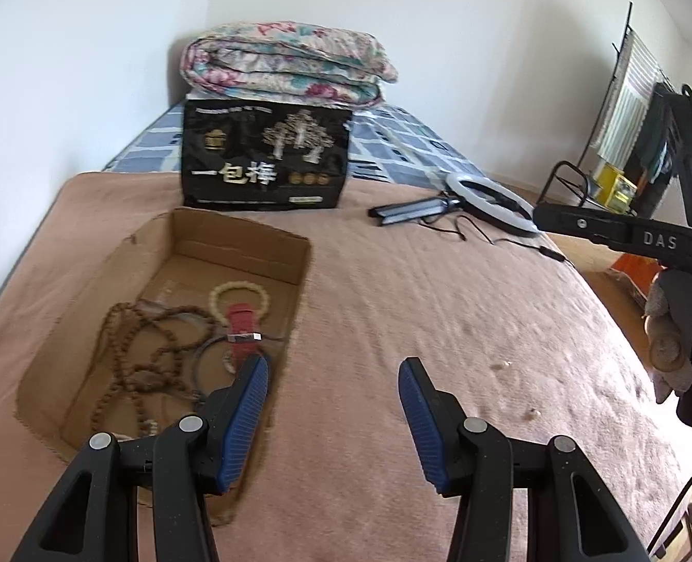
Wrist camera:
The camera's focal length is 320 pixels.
Q: Quick one: depth of the black snack bag located at [265, 165], in cm? Answer in JSON.
A: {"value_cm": 40}
Q: how far between the open cardboard box located at [236, 248] and the red-strapped watch located at [241, 325]
[cm] Answer in JSON.
A: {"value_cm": 13}
Q: Quick one: depth of the red-strapped watch located at [241, 325], in cm? Answer in JSON.
A: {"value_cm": 22}
Q: In terms of distance from the camera, does the surface at [455, 95] exceed the surface at [308, 143]? Answer in JSON.
A: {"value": true}
Q: Determine whether the open cardboard box located at [236, 248] is located at a distance greater than 10 cm from the camera. Answer in JSON.
A: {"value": true}
Q: Quick one: depth of the surface at [525, 116], in cm? Answer in JSON.
A: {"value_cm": 161}
Q: How far is the surface at [593, 281] from where the picture was taken, in cm? Answer in JSON.
A: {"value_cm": 127}
